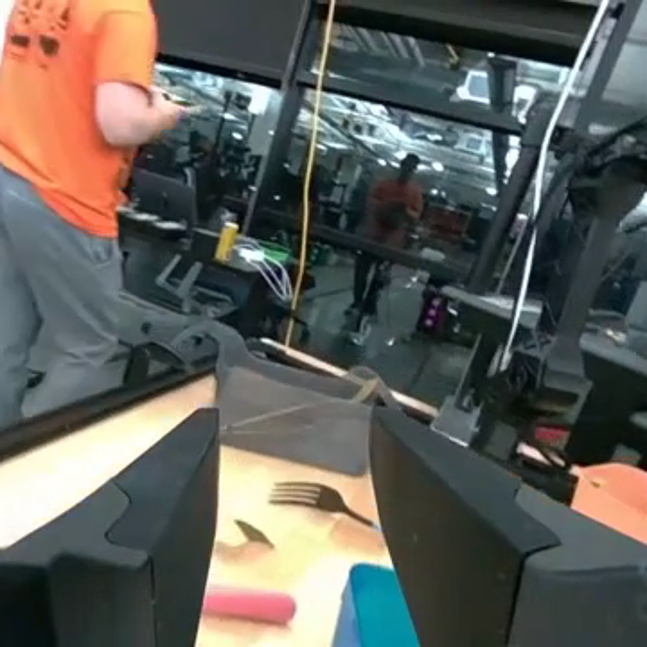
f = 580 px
Horizontal alignment with the blue bin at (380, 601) requires moving which way, left or right?
1) right 2) left
1
the move, not forward, that aims the claw at the fork at (311, 495)?
1) 5.5cm to the right, 26.8cm down 2) 5.5cm to the right, 26.8cm up 3) 5.5cm to the left, 26.8cm up 4) 5.5cm to the left, 26.8cm down
1
How far to go forward till I'm level with the fork at (311, 495)?
1) 77.0cm 2) 368.2cm 3) 168.4cm 4) 35.2cm
4
Looking through the gripper camera, what's the vertical distance between the gripper's aim line and the blue bin?
1) 19.8cm up 2) 19.8cm down
2
